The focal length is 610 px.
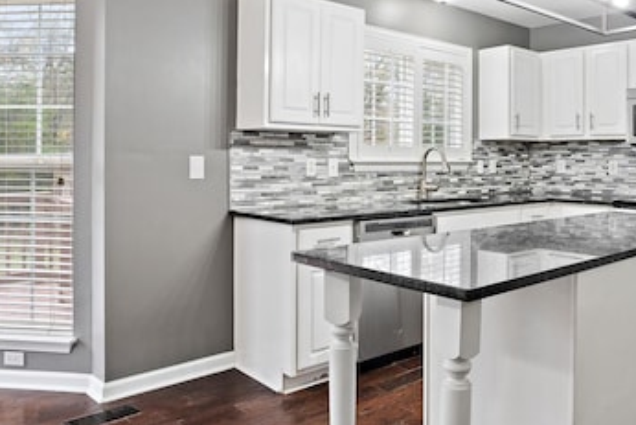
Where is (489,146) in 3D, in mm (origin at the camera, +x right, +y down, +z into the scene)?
(1487, -571, 5090)

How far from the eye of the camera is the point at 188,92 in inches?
137

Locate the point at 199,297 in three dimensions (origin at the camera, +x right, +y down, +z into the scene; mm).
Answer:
(-631, 460, 3596)

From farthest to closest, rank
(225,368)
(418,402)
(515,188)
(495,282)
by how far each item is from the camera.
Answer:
(515,188)
(225,368)
(418,402)
(495,282)

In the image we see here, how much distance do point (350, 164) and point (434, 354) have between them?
6.76 feet

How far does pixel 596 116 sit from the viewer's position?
461cm

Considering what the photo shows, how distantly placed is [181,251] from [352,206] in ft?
3.66

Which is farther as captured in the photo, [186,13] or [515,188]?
[515,188]

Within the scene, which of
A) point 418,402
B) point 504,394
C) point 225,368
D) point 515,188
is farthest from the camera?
point 515,188

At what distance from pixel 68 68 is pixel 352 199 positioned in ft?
5.99

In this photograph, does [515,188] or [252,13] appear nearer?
[252,13]

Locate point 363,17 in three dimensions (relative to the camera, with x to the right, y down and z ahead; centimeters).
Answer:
(29, -122, 375)

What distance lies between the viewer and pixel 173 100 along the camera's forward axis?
344 cm

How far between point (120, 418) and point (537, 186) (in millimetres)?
3905

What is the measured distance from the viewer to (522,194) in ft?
17.6

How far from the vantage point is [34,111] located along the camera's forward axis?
11.6 ft

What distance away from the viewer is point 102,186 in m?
3.26

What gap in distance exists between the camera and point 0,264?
3618 mm

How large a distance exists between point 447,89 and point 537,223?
2343mm

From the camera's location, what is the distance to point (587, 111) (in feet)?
15.3

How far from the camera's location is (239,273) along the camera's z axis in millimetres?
3677

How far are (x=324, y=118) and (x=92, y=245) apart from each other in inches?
55.1
